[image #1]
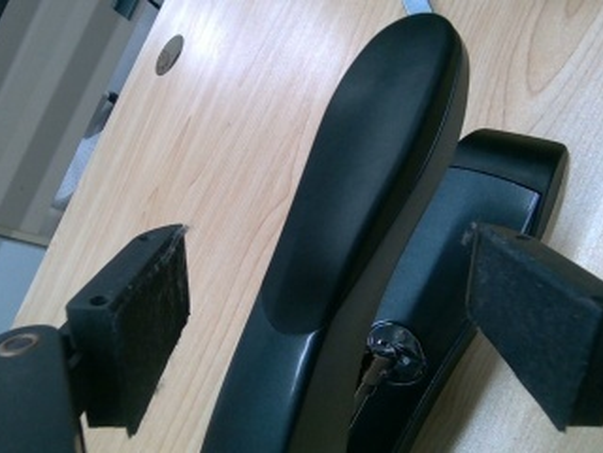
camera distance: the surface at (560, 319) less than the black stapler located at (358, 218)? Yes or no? yes
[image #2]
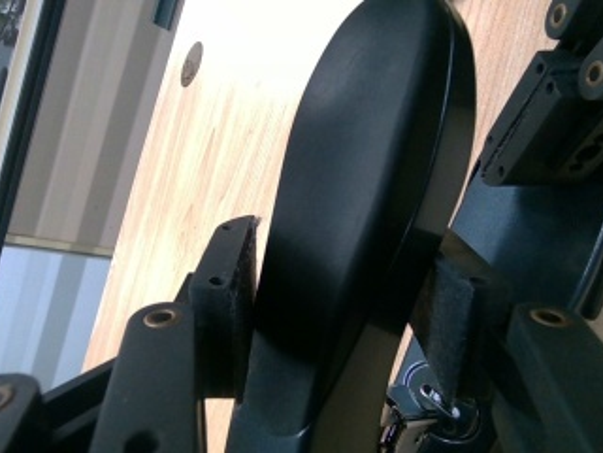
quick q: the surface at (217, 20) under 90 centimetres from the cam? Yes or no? yes
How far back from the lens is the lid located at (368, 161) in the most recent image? It's about 6.3 centimetres away.
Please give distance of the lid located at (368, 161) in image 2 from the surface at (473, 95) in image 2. I get 2.0 centimetres.
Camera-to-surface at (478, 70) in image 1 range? 20.9 centimetres.
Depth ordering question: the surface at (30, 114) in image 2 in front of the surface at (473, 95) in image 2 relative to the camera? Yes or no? no
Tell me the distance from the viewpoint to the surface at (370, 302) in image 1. 11.5 centimetres.
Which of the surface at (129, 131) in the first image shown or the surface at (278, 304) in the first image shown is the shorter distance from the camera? The surface at (278, 304) in the first image shown sits closer.
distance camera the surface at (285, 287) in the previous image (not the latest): I'd estimate 11.6 centimetres.
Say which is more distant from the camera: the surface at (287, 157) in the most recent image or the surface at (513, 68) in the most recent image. The surface at (513, 68) in the most recent image is the farther one.
